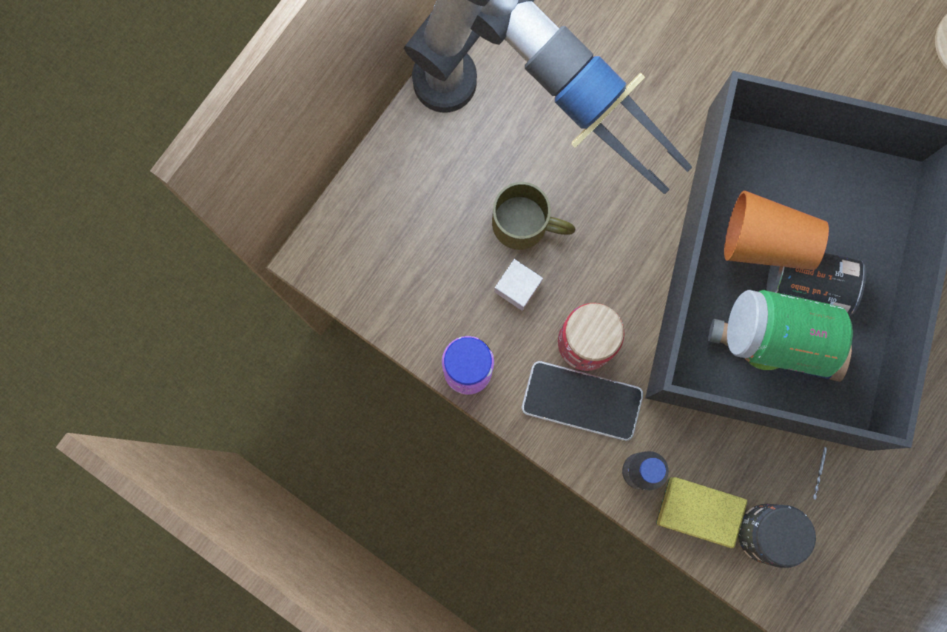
[request] How far is the can at (x=823, y=282) from me, looking through this camera? Roughly is fine. Tell me briefly.
[reply] That's 1.8 meters.
[request] Depth of the mug at (x=524, y=216) from the viewer? Roughly is fine. Tell me briefly.
[reply] Maybe 1.8 meters.
[request] Where along the depth axis is point (x=493, y=195), counting from the camera? Roughly is fine. Tell me briefly.
[reply] Roughly 1.8 meters from the viewpoint.
[request] How far off is point (x=791, y=545) from whoever took this picture? Roughly is fine. Tell me briefly.
[reply] The depth is 1.7 meters.
